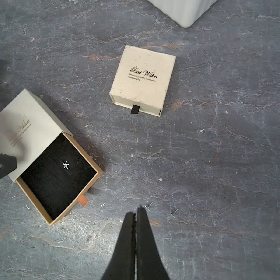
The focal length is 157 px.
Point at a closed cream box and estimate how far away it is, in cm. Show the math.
Position in the image: (142, 80)
Edge pixels: (115, 74), (168, 87)
Span in pixels = sqrt((168 - 115)^2 + (87 - 74)^2) = 55 px
Actual span: about 8.2 cm
Distance from the camera = focal length * actual span / span in pixels = 157 * 8.2 / 55 = 23.4 cm
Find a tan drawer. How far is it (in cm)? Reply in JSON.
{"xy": [97, 173], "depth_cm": 23.3}
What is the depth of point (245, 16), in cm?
28.4
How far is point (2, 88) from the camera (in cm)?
29.2
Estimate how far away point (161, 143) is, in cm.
25.0
